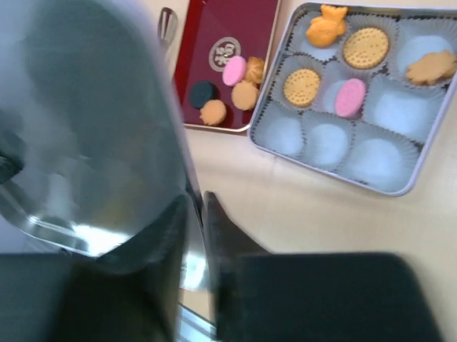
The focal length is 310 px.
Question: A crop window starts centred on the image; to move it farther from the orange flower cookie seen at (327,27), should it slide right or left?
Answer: left

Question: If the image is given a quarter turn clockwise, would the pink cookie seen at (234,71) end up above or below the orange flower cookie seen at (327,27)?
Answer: above

